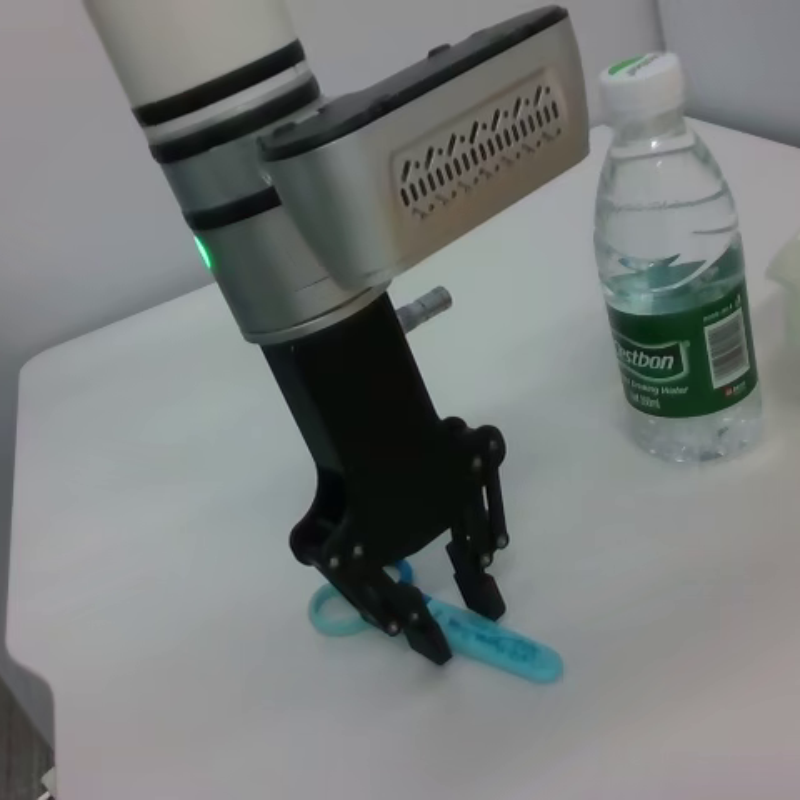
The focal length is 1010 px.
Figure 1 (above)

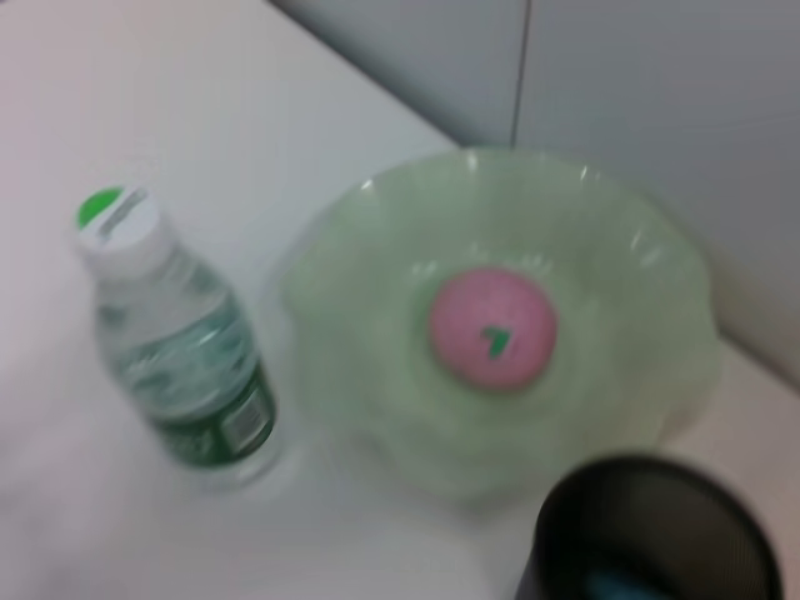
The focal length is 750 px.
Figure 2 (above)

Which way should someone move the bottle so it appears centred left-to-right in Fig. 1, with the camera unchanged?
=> left
